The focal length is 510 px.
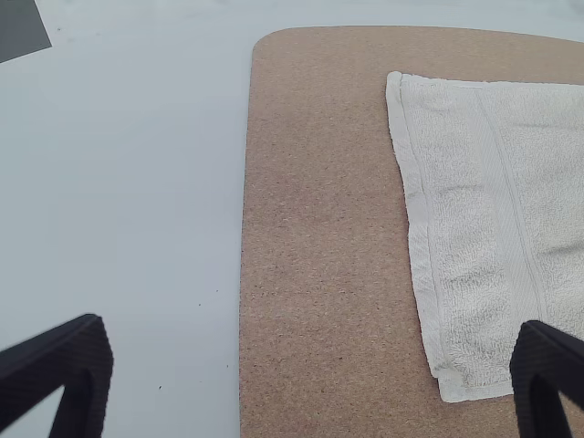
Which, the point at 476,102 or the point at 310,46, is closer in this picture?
the point at 476,102

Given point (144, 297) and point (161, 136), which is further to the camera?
point (161, 136)

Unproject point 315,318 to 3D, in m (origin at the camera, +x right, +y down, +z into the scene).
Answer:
(0.000, 0.055, 0.300)

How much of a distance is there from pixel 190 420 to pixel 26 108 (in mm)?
356

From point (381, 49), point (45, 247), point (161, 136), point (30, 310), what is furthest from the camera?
point (381, 49)

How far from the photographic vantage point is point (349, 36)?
44.3cm

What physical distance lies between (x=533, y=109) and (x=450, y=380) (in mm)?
250

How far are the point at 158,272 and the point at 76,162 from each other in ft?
0.452

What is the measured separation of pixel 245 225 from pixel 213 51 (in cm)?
20.0

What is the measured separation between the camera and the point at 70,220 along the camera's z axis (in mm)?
346

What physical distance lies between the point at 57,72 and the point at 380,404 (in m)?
0.444

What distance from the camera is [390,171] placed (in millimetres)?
358

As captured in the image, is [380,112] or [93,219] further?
[380,112]

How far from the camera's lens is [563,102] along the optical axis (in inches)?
15.62

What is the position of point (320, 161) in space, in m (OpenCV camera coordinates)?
(0.004, -0.048, 0.364)

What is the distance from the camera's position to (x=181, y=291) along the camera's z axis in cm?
31.5

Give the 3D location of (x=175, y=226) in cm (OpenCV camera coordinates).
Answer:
(-9.7, -0.1, 34.0)

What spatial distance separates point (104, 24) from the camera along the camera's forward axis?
2.436 feet

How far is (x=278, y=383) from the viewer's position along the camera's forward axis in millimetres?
279

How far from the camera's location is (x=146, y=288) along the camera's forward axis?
1.037 feet

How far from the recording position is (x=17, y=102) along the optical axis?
42.6cm

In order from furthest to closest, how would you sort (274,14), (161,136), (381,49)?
(274,14) → (381,49) → (161,136)

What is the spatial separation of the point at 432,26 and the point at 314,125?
186 mm
